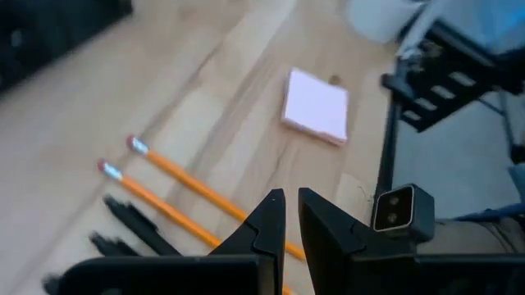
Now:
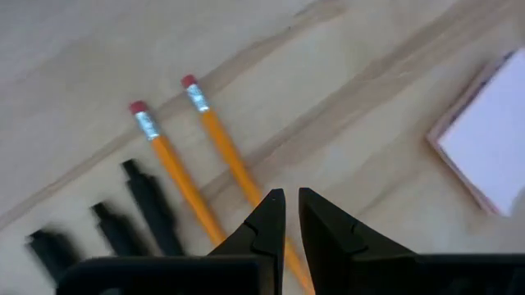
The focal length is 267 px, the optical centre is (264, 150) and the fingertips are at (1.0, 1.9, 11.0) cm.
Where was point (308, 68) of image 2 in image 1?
[196, 113]
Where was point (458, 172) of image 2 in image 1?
[309, 130]
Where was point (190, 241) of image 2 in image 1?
[174, 238]
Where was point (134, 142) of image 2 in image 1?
[108, 186]
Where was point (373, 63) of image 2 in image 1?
[230, 99]
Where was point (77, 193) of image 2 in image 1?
[79, 233]
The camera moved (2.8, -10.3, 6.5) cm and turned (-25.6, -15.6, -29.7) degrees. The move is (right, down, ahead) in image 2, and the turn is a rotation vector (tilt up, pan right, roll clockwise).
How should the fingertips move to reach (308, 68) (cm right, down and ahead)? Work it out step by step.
In image 1: (196, 113)
Lens distortion: small
With the camera's turn undone = (196, 113) rotated by (25.6, 15.6, 29.7) degrees = (329, -36)
Disparity in y = -36 - 68 = -104 px
Pixels from centre = -36 - 150 = -186 px
Depth = (focal length * move down - pixels from centre * move ahead) / disparity = (267 * (-10.3) - (-186) * 6.5) / (-104) = (-2750.1 - (-1209)) / (-104) = -1541.1 / (-104) = 14.8 cm
Right of the camera = (x - centre x) * depth / focal length = (308 - 264) * 14.8 / 267 = 2.4 cm
Down from the camera = (y - centre y) * depth / focal length = (68 - 150) * 14.8 / 267 = -4.5 cm
Offset = (right, down, depth) - fingertips = (2.4, -4.5, 14.8) - (1.0, 1.9, 11.0) = (1.4, -6.4, 3.8) cm
Would closing now pinch that exact spot? no
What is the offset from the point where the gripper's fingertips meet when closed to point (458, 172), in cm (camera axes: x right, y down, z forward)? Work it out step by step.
In image 1: (309, 130)
Lens distortion: small
With the camera's turn undone = (309, 130) rotated by (25.6, 15.6, 29.7) degrees = (439, 48)
Disparity in y = 48 - 172 = -124 px
Pixels from centre = 48 - 150 = -102 px
Depth = (focal length * move down - pixels from centre * move ahead) / disparity = (267 * (-10.3) - (-102) * 6.5) / (-124) = (-2750.1 - (-663)) / (-124) = -2087.1 / (-124) = 16.8 cm
Right of the camera = (x - centre x) * depth / focal length = (458 - 264) * 16.8 / 267 = 12.2 cm
Down from the camera = (y - centre y) * depth / focal length = (172 - 150) * 16.8 / 267 = 1.4 cm
Offset = (right, down, depth) - fingertips = (12.2, 1.4, 16.8) - (1.0, 1.9, 11.0) = (11.2, -0.5, 5.8) cm
Would closing now pinch that exact spot? no
